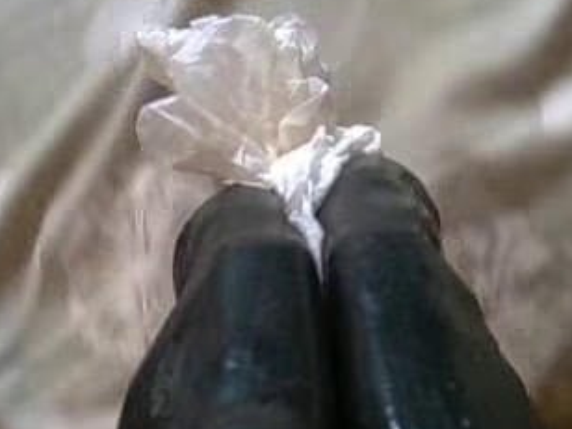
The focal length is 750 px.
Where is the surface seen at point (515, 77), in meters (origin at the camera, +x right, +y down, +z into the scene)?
(0.083, -0.049, 0.275)

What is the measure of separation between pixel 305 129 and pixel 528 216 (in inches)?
6.58

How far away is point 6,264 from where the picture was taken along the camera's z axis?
0.842 feet

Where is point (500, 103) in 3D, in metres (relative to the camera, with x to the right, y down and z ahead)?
(0.077, -0.039, 0.272)

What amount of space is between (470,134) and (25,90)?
164mm

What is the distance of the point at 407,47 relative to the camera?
281 millimetres

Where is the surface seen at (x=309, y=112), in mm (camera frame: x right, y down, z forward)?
(4, -16, 118)

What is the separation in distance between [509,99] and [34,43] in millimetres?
178

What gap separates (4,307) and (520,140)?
18.8cm

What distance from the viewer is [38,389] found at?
247 millimetres

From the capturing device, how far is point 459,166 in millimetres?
265

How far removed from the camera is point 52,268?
258mm

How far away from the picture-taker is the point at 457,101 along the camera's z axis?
273mm

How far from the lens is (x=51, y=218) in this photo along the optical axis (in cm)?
26.4

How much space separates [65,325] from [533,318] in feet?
0.53

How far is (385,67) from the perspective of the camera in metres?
0.28

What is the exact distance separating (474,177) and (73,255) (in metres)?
0.14

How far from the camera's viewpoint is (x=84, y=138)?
27.5cm
